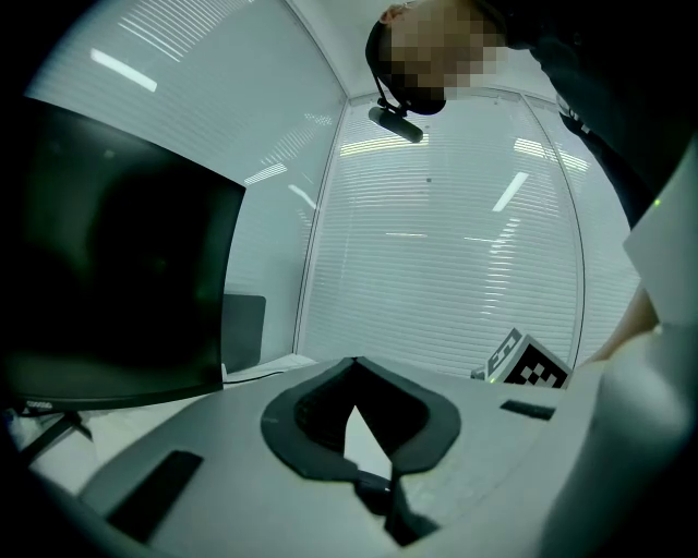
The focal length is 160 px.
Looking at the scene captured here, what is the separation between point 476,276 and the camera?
489mm

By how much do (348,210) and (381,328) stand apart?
0.519m

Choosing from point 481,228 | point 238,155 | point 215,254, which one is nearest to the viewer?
point 215,254

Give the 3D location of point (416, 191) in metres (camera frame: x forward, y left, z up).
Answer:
(0.599, -0.269, 0.353)

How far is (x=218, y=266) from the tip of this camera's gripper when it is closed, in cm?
25.3

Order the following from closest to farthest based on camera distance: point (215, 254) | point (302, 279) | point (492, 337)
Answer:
point (215, 254) < point (492, 337) < point (302, 279)

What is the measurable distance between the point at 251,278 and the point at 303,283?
25.8 cm

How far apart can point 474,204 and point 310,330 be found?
0.857m

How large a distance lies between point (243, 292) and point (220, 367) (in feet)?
0.944

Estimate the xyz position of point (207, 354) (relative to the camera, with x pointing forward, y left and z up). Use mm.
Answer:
(202, 228, -124)

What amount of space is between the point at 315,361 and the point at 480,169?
3.455 ft

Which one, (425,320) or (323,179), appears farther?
(323,179)

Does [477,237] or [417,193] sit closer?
[477,237]

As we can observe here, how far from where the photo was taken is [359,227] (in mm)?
678

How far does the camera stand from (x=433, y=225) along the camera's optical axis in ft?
1.846

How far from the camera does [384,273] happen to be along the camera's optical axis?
24.27 inches

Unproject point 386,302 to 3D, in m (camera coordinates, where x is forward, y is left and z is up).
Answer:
(0.601, -0.137, -0.091)

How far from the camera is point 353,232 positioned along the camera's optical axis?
68.5 cm

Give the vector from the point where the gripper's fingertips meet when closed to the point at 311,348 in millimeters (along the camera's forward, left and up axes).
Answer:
(589, 181, -263)

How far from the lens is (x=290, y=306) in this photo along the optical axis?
0.665 m

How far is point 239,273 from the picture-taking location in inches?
17.47

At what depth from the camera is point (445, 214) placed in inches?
21.58

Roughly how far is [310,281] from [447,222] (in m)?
0.613

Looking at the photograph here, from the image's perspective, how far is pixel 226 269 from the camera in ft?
0.771

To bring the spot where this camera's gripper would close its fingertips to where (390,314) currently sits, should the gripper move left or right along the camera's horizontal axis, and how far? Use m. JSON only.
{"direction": "right", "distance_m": 0.144}

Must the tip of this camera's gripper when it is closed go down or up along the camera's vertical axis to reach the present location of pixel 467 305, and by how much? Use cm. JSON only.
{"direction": "down", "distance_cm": 4.1}

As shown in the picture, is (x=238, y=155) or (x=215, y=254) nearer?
(x=215, y=254)
